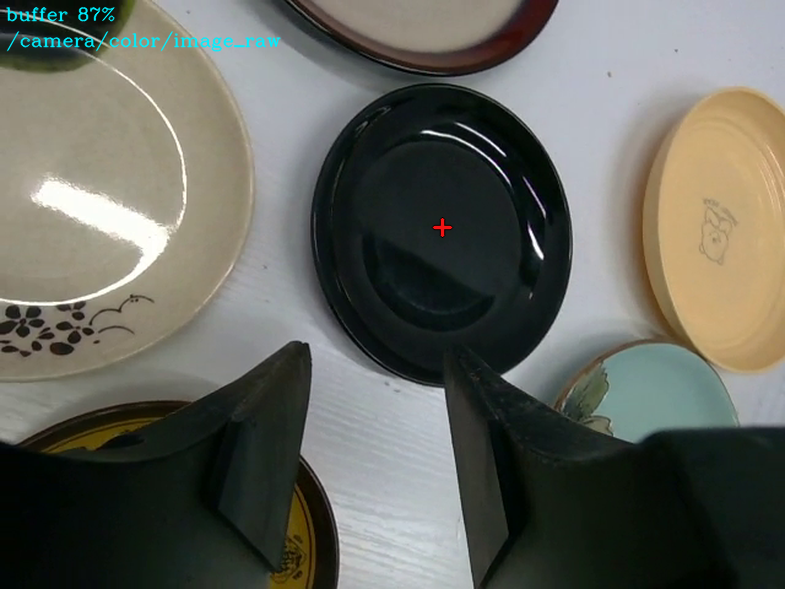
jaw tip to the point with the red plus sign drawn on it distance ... 4.6 in
